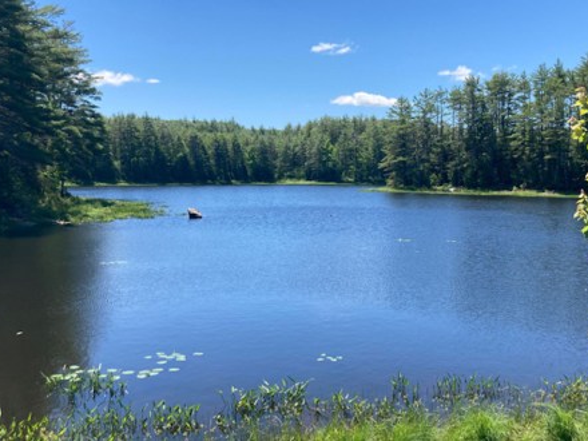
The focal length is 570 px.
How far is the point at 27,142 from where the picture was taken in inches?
1881

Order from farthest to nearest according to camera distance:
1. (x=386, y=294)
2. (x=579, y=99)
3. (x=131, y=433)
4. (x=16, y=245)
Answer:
1. (x=16, y=245)
2. (x=386, y=294)
3. (x=131, y=433)
4. (x=579, y=99)

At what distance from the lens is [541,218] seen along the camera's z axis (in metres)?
53.1

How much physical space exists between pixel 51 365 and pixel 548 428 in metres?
12.0

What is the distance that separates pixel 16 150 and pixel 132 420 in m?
41.5

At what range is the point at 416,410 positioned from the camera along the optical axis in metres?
11.1

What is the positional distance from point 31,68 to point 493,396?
4668 centimetres

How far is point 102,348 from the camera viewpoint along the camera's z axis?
16.6 meters

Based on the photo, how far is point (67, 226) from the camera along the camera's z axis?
152 feet

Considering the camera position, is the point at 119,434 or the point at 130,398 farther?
the point at 130,398

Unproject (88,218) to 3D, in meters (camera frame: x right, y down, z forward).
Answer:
(-18.44, -0.18, 52.06)

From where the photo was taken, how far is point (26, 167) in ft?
170

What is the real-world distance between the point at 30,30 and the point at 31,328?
38.9 m

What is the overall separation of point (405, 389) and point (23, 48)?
148 feet

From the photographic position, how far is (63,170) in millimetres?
62235

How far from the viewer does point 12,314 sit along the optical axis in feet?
65.2

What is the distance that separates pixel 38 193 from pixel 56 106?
1719 cm

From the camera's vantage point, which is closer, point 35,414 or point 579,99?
point 579,99

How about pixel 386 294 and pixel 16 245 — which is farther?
pixel 16 245

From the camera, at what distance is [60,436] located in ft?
34.3

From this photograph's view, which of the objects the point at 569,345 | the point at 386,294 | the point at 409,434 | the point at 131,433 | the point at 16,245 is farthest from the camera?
the point at 16,245

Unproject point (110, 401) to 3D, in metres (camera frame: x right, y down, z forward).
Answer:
(-4.01, 3.97, 12.63)

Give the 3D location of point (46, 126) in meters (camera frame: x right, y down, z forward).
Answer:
(-21.06, -8.03, 49.39)
